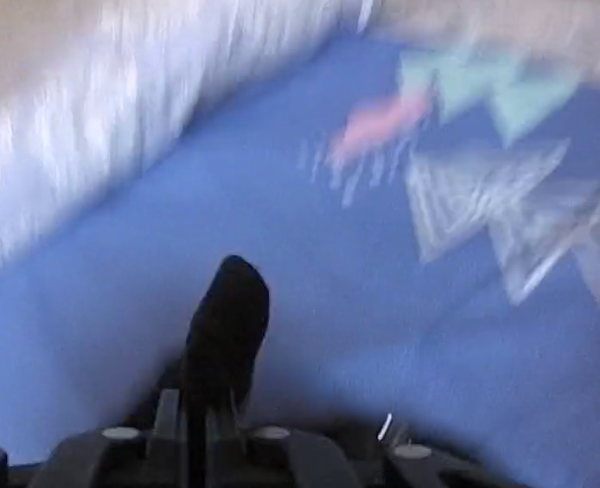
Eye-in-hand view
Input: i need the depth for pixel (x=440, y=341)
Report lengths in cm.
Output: Around 22.8cm.
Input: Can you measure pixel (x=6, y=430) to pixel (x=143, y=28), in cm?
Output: It comes to 27.1cm.
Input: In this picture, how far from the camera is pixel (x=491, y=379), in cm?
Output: 20.7cm or so.
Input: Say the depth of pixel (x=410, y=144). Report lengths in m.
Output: 0.342m.
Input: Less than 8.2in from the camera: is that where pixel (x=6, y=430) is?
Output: no
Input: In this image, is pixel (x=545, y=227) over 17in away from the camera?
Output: no
